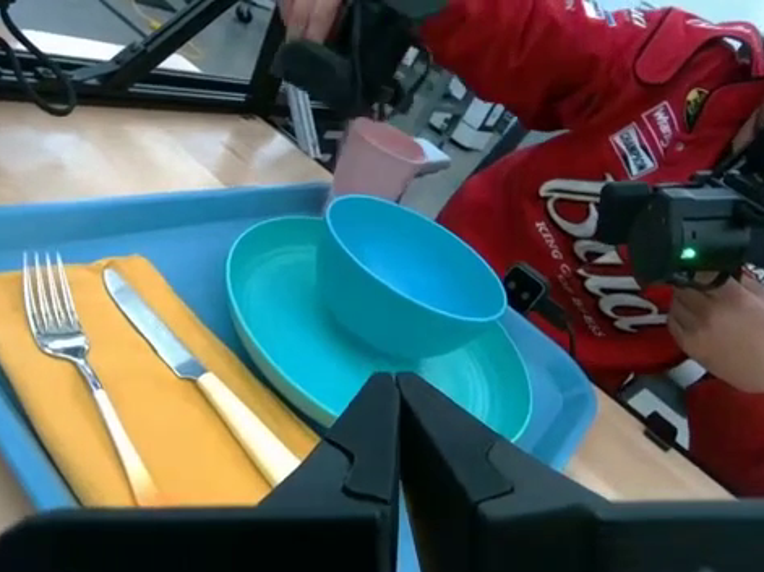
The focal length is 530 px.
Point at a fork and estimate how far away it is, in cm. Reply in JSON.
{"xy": [55, 329], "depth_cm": 28.9}
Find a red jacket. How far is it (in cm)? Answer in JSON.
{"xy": [633, 78], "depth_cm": 52.4}
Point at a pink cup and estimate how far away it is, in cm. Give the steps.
Location: (380, 162)
Edge pixels: (340, 156), (415, 175)
Size in the image = sqrt((415 - 340)^2 + (175 - 156)^2) = 77 px
Actual size: about 7.5 cm
Distance = focal length * actual size / size in the image = 530 * 7.5 / 77 = 51.6 cm
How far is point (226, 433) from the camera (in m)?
0.293
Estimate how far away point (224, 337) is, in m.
0.359
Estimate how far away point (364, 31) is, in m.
0.381
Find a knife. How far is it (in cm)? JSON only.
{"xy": [276, 461], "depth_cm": 28.4}
